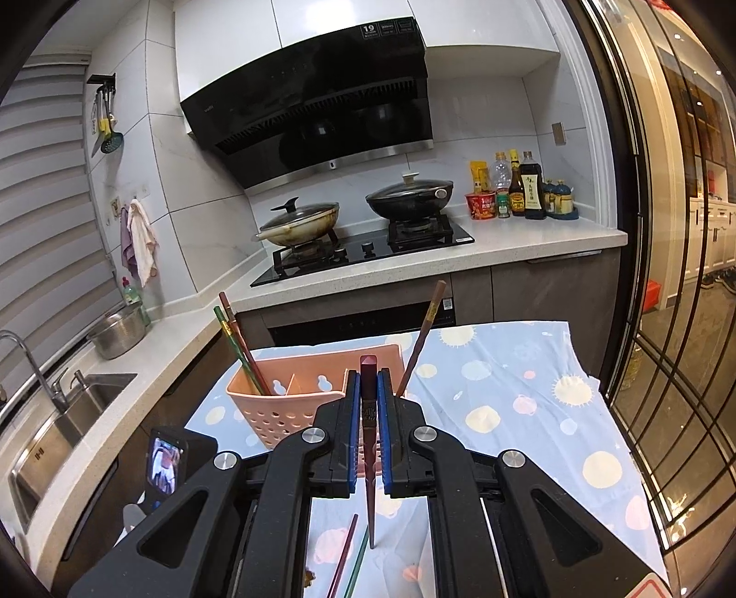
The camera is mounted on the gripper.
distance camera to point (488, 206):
1044 mm
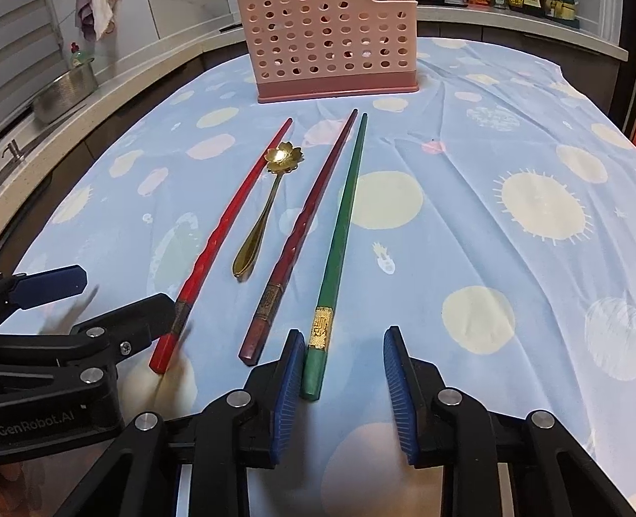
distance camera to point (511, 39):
580 mm
